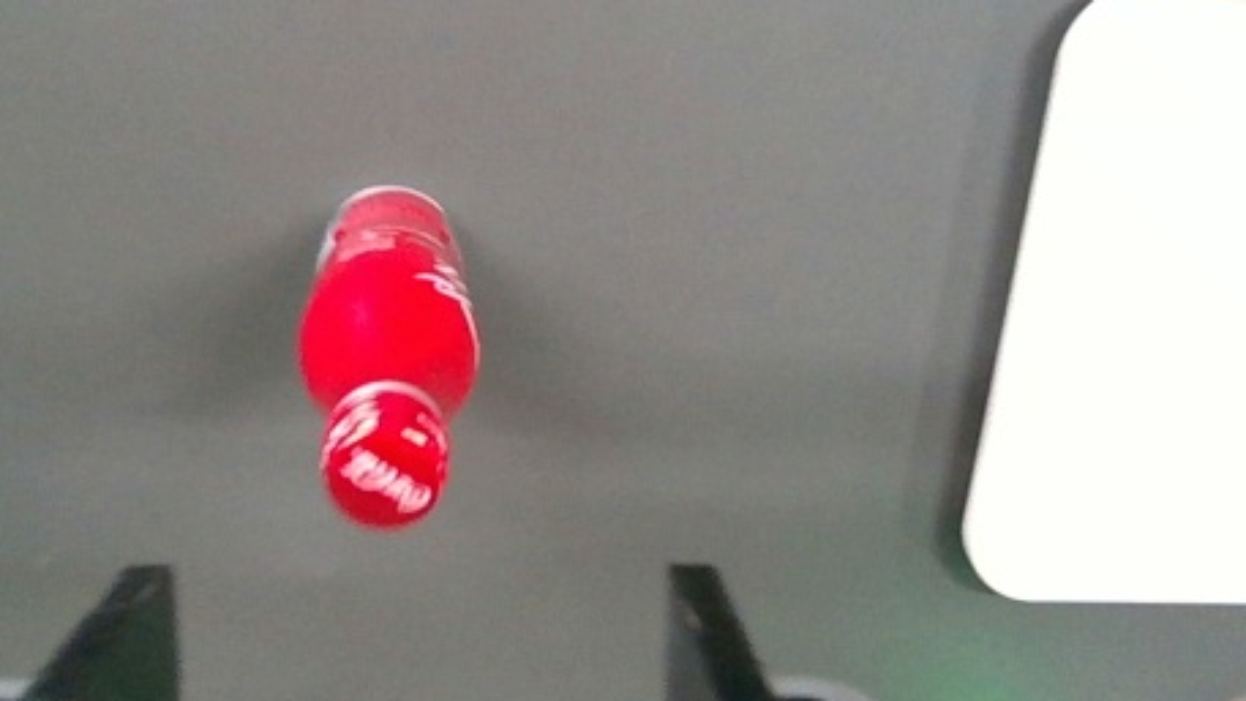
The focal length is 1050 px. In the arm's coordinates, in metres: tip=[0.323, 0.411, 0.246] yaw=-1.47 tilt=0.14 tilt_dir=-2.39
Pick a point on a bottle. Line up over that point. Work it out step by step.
Bottle: at (391, 336)
Spot straight below the gripper: (398, 389)
Error right in the image ≈ -0.001 m
Error up in the image ≈ -0.001 m
Image right, in the arm's axes = (cos(yaw), sin(yaw)) = (cos(-1.47), sin(-1.47)) = (0.101, -0.995)
Image up, in the arm's axes = (-sin(yaw), cos(yaw)) = (0.995, 0.101)
Move = error right × image right + error up × image up = -0.001 × (0.101, -0.995) + (-0.001) × (0.995, 0.101) = (-0.001, 0.001) m
Target = tip + move = (0.323, 0.411) + (-0.001, 0.001) = (0.322, 0.412) m
Length of the move = √((-0.001)² + 0.001²) = 0.001 m
Lined up before moving (within 0.02 m)? 0.001 < 0.02, so yes
